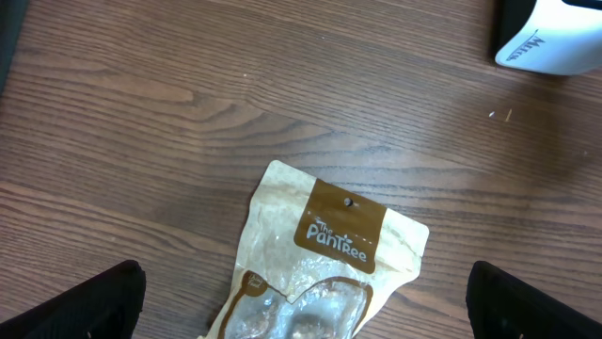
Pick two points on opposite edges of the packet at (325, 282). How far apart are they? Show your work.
Actual span: about 13.7 cm
Opposite edges: (238, 249), (382, 304)
Span in the image = sqrt((382 - 238)^2 + (304 - 249)^2) = 154 px
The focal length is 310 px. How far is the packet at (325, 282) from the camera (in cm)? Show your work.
Depth = focal length * actual span / span in the image = 310 * 13.7 / 154 = 27.6 cm
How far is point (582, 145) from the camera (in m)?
0.292
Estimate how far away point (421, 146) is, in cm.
28.7
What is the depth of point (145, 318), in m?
0.269
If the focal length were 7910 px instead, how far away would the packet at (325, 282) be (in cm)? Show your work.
Depth = focal length * actual span / span in the image = 7910 * 13.7 / 154 = 703.7 cm
